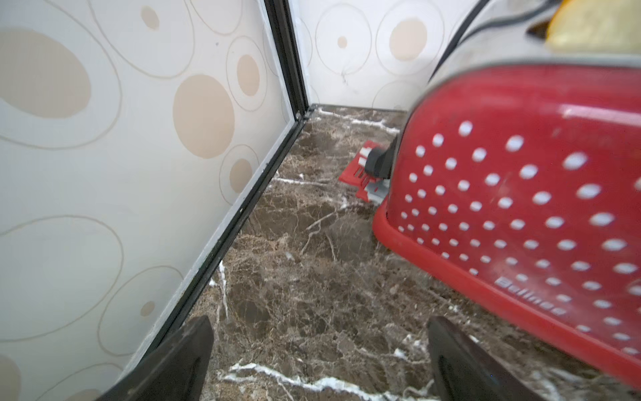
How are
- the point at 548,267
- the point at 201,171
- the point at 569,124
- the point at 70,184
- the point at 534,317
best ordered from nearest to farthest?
the point at 569,124 → the point at 548,267 → the point at 534,317 → the point at 70,184 → the point at 201,171

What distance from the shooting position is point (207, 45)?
30.1 cm

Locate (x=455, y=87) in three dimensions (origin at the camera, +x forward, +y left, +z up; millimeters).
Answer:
(128, -78, 59)

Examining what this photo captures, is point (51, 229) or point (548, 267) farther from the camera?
point (51, 229)

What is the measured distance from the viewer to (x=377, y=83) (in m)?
0.43

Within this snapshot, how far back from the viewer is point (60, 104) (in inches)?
7.40

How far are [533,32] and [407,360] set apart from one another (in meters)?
0.24

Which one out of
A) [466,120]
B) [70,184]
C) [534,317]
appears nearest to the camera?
[466,120]

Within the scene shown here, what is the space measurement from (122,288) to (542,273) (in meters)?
0.40

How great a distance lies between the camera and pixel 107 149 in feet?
0.73

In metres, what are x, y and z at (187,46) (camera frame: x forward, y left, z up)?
(0.277, 0.161, 0.175)

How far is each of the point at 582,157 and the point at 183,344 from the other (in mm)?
180

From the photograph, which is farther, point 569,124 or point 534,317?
point 534,317

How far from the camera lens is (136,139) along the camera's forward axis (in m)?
0.24

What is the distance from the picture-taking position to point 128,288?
0.870ft

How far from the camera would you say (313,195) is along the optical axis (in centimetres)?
33.4

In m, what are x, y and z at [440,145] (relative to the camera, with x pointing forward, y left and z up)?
(0.143, -0.077, 0.032)

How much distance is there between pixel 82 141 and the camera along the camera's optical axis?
205mm

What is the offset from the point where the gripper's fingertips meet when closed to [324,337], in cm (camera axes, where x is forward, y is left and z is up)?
(13.1, -0.6, -8.0)

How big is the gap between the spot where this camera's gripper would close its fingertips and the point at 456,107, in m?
0.13

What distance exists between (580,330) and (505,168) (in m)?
0.14

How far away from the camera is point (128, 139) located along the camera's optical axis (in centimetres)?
23.7

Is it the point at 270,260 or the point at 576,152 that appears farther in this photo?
the point at 270,260

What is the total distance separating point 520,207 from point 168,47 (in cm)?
35.7

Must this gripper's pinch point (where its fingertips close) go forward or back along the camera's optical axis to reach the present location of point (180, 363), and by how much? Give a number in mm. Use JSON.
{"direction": "back", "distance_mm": 20}

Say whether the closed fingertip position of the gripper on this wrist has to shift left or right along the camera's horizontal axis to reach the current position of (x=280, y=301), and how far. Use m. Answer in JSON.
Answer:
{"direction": "left", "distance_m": 0.043}

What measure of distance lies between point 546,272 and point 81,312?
40.5 centimetres
